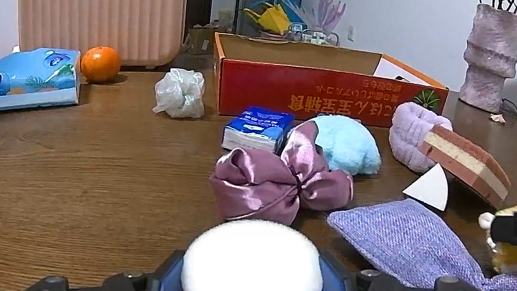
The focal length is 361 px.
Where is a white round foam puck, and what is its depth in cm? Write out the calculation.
Location: (250, 283)
Endpoints: (182, 288), (322, 288)
Size in pixels = 322 − 182 = 140 px
Real size ≈ 4.9 cm
Depth = focal length × real size / size in pixels = 361 × 4.9 / 140 = 12.6 cm
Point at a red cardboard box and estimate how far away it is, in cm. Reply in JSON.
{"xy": [317, 93], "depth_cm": 43.7}
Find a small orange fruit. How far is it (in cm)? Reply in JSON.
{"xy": [101, 64], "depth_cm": 49.5}
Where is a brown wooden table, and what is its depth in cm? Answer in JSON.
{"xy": [14, 184], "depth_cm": 25.9}
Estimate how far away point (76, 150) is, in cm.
32.5
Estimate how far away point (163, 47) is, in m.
0.574
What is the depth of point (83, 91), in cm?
47.5
